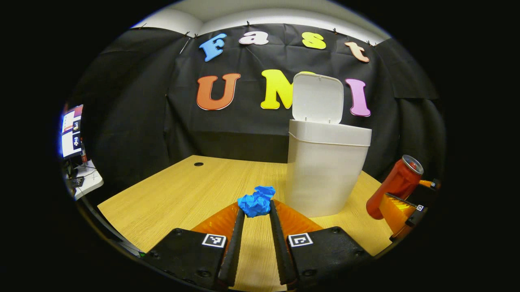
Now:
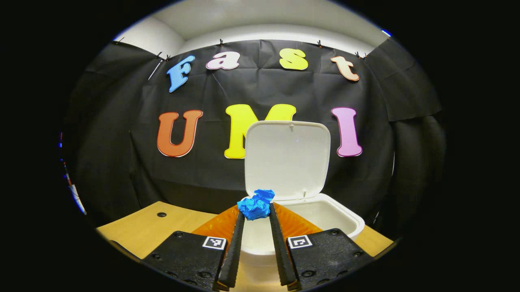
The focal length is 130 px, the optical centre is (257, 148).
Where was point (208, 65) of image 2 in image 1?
[240, 41]
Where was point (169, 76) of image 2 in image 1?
[203, 49]
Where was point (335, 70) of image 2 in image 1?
[348, 52]
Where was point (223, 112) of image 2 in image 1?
[259, 75]
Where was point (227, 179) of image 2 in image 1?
[263, 125]
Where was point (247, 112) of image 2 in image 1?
[279, 75]
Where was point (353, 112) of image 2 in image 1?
[363, 83]
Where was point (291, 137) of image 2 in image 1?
[320, 85]
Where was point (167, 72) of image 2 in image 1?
[200, 46]
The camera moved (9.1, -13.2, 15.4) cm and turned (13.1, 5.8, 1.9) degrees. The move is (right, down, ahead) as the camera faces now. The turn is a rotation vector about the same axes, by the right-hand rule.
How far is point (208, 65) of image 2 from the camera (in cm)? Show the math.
Same point in image 1: (240, 41)
Lens distortion: too large to triangulate
Estimated depth ≈ 62.2 cm
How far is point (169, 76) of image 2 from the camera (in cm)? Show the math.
Same point in image 1: (203, 49)
Lens distortion: too large to triangulate
Estimated depth ≈ 59.6 cm
